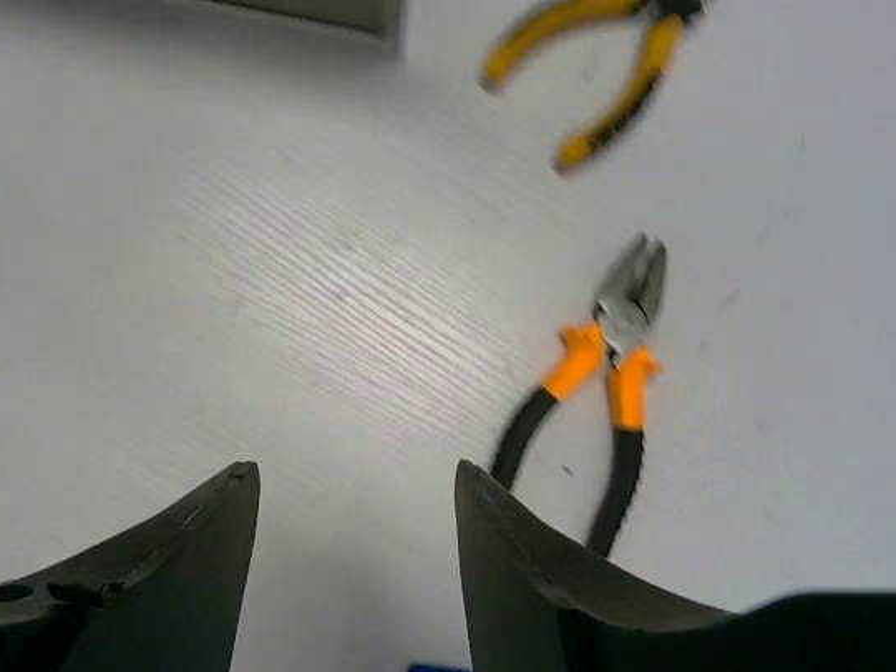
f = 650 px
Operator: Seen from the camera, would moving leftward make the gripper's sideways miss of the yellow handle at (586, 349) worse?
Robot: yes
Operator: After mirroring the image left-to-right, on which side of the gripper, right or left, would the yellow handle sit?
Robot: left
